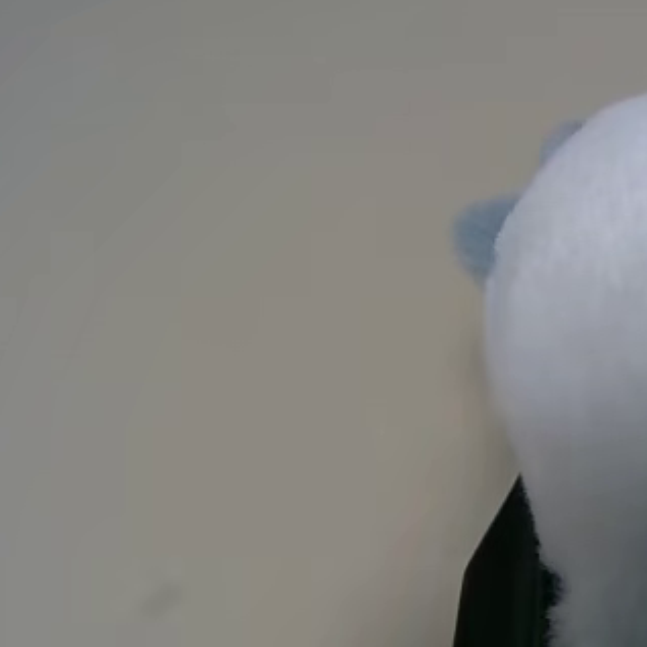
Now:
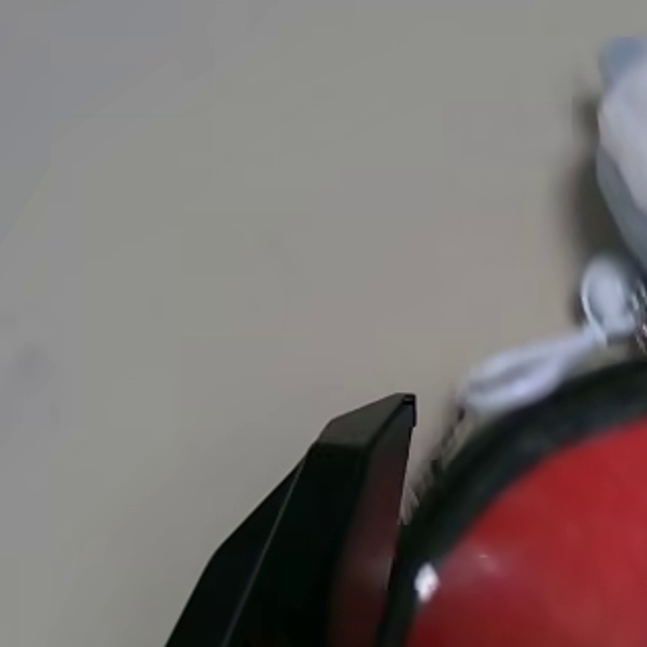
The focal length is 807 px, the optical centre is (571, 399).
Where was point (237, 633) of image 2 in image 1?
on the gripper
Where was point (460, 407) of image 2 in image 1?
out of view
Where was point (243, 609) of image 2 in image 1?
on the gripper
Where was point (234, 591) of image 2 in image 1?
on the gripper
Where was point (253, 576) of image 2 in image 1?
on the gripper
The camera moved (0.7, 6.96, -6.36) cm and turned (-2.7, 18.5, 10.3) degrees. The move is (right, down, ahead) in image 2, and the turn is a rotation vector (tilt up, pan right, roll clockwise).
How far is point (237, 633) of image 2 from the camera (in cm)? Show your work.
Match in image 1: it moves with the camera, so can't triangulate
Depth by eye ~ 7.5 cm
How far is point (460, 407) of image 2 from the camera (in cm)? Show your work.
Match in image 1: out of view, so can't triangulate
Depth by eye ~ 20.2 cm
